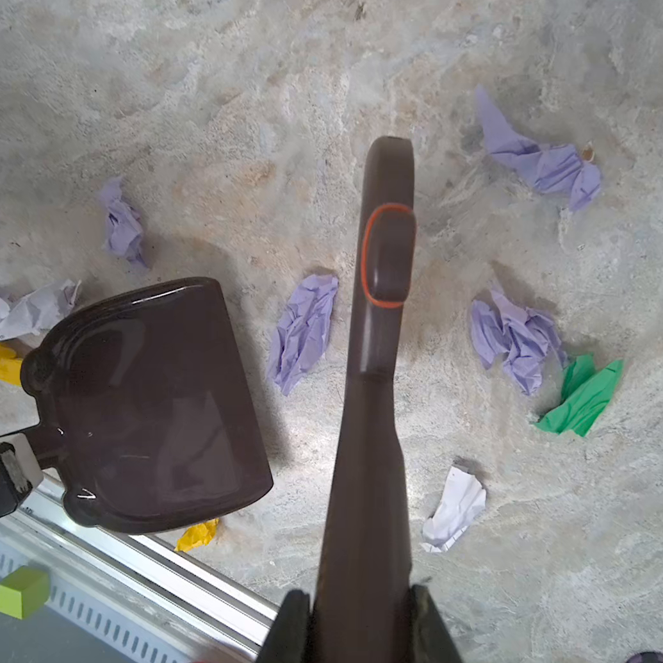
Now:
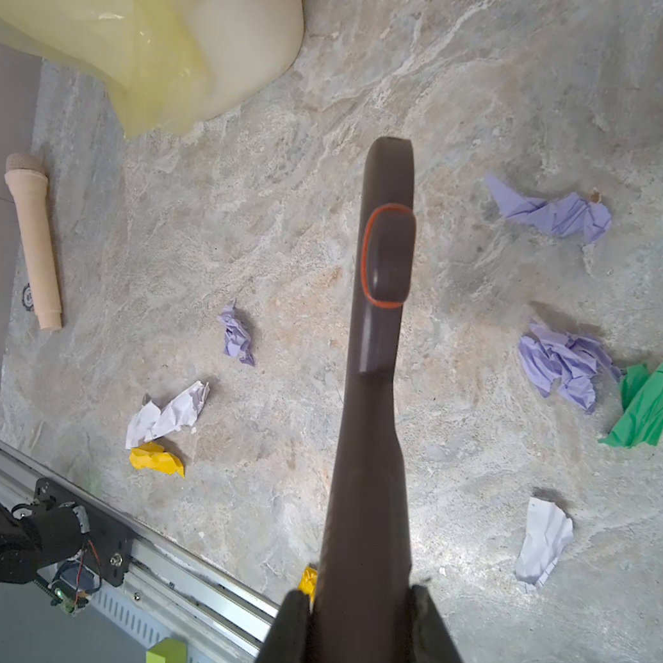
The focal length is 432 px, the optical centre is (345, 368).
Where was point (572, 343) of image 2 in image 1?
[528, 319]
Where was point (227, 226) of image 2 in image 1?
[114, 60]
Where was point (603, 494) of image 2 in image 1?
[520, 470]
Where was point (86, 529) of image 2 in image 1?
out of view
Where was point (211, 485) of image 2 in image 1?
hidden
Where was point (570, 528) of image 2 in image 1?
[483, 498]
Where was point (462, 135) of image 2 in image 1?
[456, 24]
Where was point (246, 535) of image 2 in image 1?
hidden
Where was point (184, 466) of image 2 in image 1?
hidden
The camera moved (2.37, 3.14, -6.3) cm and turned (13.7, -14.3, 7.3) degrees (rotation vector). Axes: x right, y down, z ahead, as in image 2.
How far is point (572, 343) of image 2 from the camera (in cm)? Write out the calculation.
Same point in image 1: (528, 319)
Lens distortion: small
Without the rotation = (528, 319) rotated by (-13.7, 14.3, -7.3) degrees = (670, 390)
Parallax in x = 670 - 572 = 98 px
Pixels from centre = 670 - 345 = 325 px
Depth = (focal length * move right - pixels from centre * move ahead) / parallax = (432 * 2.37 - 325 * (-6.3)) / 98 = (1023.84 - (-2047.5)) / 98 = 3071.34 / 98 = 31.3 cm
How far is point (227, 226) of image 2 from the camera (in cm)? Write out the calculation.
Same point in image 1: (114, 60)
Lens distortion: small, but non-square pixels can throw off triangulation
Depth by eye ≈ 48.0 cm
